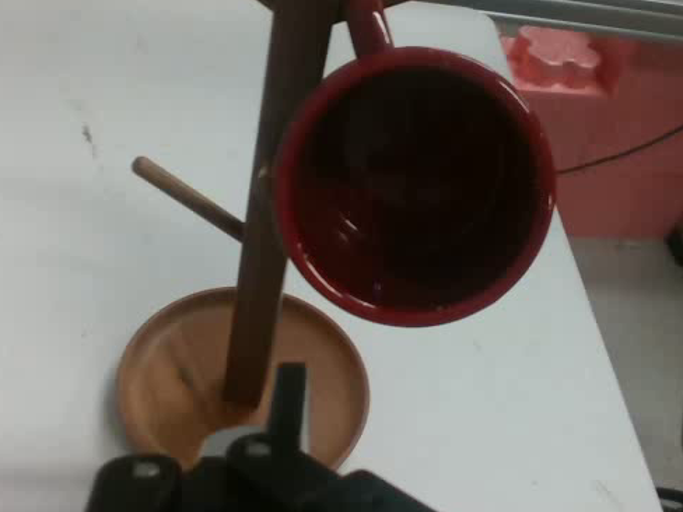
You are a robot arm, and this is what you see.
Prompt: Can you tell how far the red mug near 413,185 is from the camera? Use a full sentence.
Response: Looking through the camera, the red mug near 413,185 is about 14.8in away.

Prompt: Can you tell how far the point at 14,79 is from the camera? Use a full sentence.
Response: Looking through the camera, the point at 14,79 is about 27.4in away.

Prompt: Can you tell how far the point at 636,213 is from the camera? Use a full sentence.
Response: Looking through the camera, the point at 636,213 is about 58.4in away.

Prompt: Can you tell how far the point at 35,474 is from the camera? Use a full sentence.
Response: Looking through the camera, the point at 35,474 is about 18.2in away.

